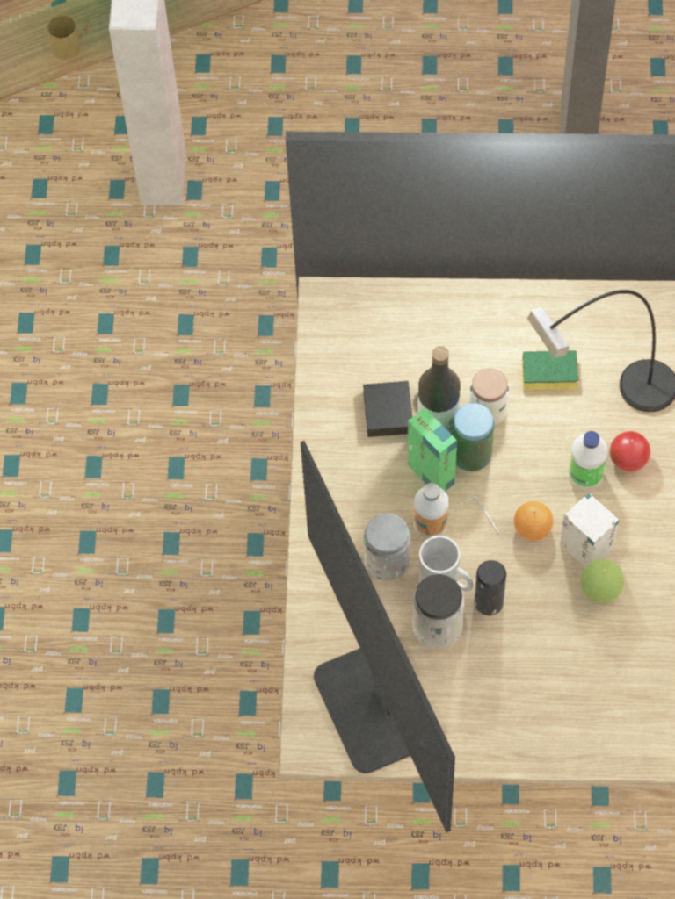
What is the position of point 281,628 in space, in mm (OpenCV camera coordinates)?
(-124, 396, 5142)

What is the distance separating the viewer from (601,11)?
5.151m

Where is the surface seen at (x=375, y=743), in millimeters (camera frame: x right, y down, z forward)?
(67, 514, 4059)

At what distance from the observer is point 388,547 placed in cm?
410.5

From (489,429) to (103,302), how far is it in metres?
1.611

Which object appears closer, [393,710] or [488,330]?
[393,710]

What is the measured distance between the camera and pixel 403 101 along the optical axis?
5.781 m

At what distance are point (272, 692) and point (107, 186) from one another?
54.73 inches

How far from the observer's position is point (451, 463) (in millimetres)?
4201

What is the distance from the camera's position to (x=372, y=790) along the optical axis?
496.6 cm

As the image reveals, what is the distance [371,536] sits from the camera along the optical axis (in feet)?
13.502

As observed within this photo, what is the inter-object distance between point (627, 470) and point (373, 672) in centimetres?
65.7

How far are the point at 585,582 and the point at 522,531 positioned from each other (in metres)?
0.152

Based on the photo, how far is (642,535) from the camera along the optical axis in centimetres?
424.0

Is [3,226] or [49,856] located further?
[3,226]

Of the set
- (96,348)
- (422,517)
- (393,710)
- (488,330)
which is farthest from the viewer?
(96,348)

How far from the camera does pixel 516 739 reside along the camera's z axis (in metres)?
4.066
